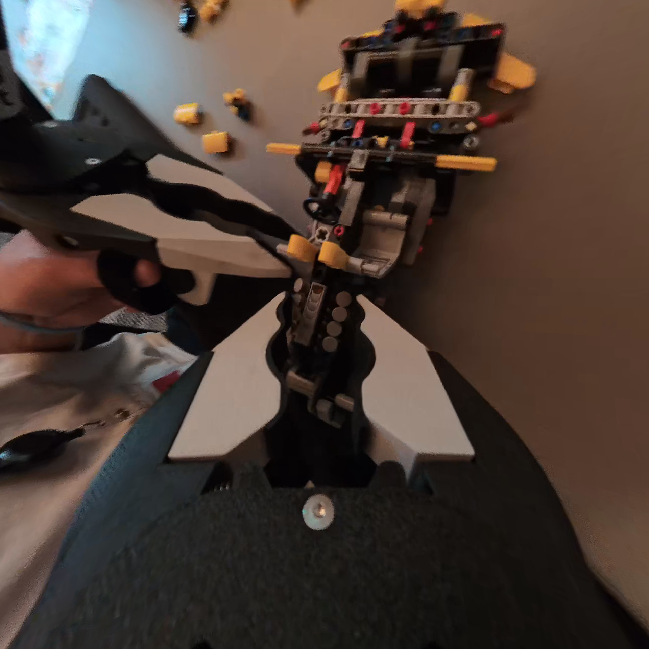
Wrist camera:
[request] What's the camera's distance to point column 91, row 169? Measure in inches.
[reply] About 5.4 in.
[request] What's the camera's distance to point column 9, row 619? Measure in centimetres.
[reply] About 15.1 cm.
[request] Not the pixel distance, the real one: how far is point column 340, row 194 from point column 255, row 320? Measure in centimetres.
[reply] About 8.4 cm.
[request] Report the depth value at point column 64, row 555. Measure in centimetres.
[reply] About 4.8 cm.
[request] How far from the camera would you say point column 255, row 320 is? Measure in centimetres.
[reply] About 11.0 cm.
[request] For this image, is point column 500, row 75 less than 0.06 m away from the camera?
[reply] No.
